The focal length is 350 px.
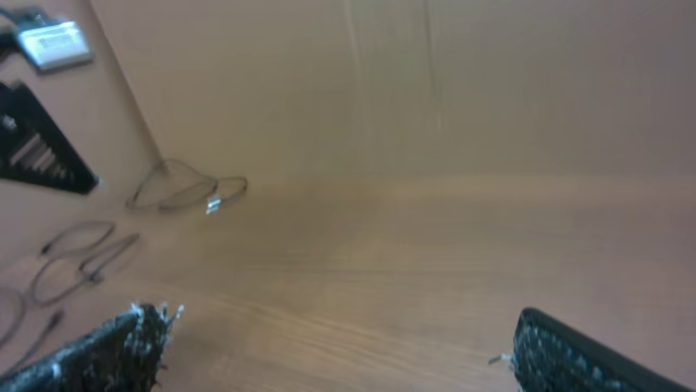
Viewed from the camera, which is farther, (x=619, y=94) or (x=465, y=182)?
(x=465, y=182)

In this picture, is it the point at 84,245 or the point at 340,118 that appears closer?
the point at 340,118

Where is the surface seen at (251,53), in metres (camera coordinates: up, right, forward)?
(0.292, -0.193, 0.730)

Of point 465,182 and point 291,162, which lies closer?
point 465,182

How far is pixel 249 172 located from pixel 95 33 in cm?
52.3

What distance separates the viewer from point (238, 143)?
2.859ft

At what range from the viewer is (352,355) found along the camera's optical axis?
0.39 m

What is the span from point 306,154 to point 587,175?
21.28 inches

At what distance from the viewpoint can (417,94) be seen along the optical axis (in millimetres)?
631

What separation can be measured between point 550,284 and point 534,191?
213 millimetres

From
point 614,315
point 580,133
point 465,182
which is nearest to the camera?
point 614,315

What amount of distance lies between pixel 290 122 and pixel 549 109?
0.49 meters

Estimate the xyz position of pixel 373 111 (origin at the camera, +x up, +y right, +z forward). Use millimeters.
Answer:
(160, 55, 682)

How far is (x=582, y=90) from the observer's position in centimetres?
52.5

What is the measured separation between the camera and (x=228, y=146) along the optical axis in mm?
889

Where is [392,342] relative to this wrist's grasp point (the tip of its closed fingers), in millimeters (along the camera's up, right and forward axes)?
(-129, 53, 295)

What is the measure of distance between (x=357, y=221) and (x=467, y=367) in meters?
0.32

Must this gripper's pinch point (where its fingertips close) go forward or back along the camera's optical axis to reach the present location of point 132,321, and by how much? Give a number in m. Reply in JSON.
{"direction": "back", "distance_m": 0.017}

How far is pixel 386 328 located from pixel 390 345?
0.077 ft

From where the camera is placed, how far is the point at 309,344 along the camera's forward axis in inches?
16.23

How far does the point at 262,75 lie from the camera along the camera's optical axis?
2.443 feet

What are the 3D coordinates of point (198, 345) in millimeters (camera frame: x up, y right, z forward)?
(-193, -187, 449)

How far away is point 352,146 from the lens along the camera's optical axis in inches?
29.09

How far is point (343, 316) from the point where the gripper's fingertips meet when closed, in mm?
363

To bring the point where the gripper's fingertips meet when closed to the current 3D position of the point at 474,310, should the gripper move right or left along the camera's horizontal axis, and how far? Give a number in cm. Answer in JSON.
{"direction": "right", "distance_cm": 14.9}

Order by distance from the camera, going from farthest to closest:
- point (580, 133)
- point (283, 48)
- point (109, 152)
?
point (109, 152), point (283, 48), point (580, 133)

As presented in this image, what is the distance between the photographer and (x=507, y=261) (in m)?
0.46
